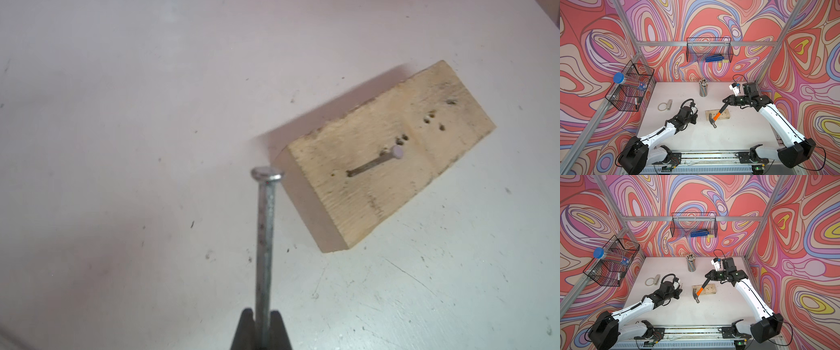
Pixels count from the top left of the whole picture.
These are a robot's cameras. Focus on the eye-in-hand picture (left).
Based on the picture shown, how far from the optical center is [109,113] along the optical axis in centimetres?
19.7

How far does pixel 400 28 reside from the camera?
34.5 cm

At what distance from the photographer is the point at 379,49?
1.046 ft

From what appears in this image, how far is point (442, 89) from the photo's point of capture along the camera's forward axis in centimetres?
26.6

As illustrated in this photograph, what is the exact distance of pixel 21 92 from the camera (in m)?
0.181

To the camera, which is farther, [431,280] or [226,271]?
[431,280]

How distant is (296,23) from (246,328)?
0.944 ft

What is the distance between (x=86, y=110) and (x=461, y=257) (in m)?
0.337

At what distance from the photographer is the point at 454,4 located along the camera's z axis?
1.317 ft

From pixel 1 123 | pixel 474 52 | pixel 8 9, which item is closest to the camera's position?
pixel 1 123

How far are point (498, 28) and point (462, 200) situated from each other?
288 mm

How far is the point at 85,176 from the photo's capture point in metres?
0.178

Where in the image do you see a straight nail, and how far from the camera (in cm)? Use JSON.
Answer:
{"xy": [265, 244], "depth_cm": 6.8}

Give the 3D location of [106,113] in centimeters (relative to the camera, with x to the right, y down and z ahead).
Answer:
(-13.4, -4.4, 19.7)

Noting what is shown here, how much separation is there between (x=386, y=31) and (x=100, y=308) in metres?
0.378

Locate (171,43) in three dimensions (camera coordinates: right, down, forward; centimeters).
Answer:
(-9.8, -11.1, 23.5)

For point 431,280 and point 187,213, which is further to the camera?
point 431,280

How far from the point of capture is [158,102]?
21.3cm
